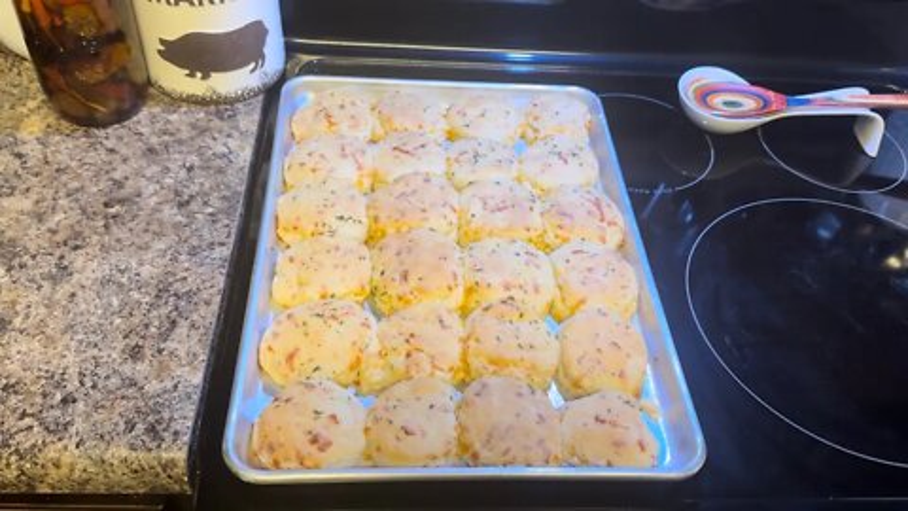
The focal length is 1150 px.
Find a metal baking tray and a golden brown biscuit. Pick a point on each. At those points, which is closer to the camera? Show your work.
Metal baking tray: pixel (647, 318), depth: about 96.7 cm
Golden brown biscuit: pixel (309, 428), depth: about 84.4 cm
Comparison: 84.4 < 96.7
Answer: golden brown biscuit
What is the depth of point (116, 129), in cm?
103.4
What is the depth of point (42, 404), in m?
0.818
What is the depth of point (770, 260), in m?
1.047
